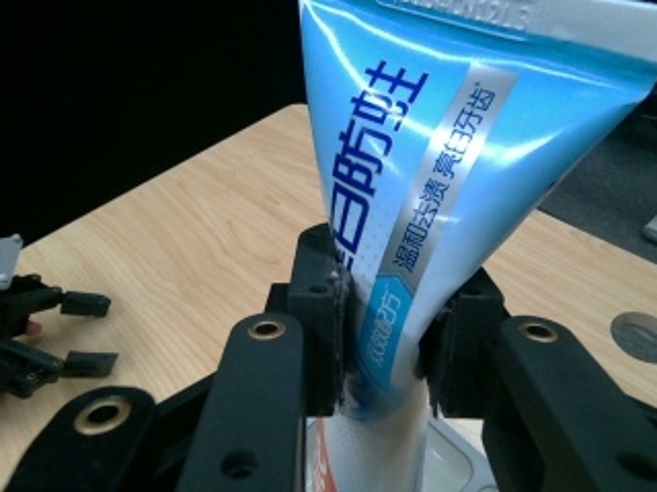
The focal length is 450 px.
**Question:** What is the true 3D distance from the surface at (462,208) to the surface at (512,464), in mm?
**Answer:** 41 millimetres

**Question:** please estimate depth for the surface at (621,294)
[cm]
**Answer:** 38.4 centimetres

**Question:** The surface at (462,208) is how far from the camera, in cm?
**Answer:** 7.0 centimetres

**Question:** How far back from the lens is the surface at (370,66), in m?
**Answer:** 0.076 metres

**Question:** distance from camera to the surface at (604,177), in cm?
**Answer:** 140.8 centimetres

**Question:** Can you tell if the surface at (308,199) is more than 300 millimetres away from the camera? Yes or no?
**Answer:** yes

